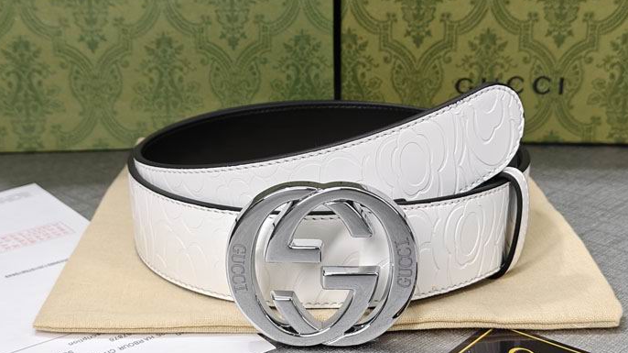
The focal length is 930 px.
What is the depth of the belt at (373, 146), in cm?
40.0
